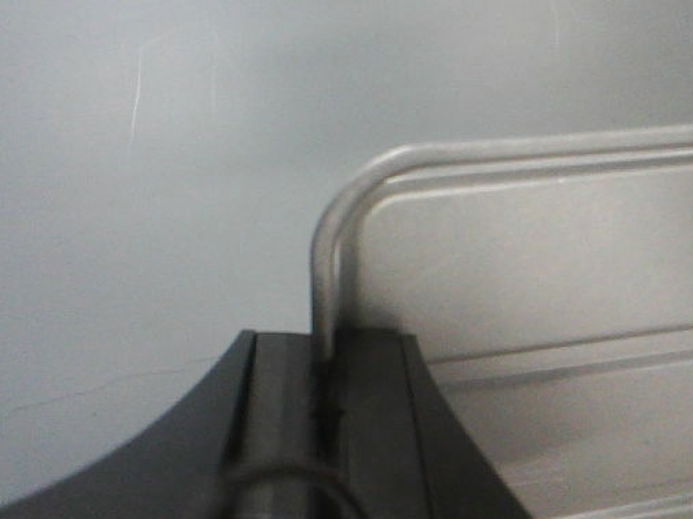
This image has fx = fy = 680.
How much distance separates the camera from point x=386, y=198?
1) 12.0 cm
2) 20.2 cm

1) 12.0 cm

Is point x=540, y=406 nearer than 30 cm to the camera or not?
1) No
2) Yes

2) Yes

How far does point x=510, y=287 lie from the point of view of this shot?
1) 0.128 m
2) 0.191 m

1) 0.128 m

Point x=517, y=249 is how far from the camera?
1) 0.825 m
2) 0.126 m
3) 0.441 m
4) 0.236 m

2) 0.126 m

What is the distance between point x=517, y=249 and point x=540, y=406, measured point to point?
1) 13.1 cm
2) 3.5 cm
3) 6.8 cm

2) 3.5 cm

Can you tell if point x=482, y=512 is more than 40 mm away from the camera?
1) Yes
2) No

1) Yes

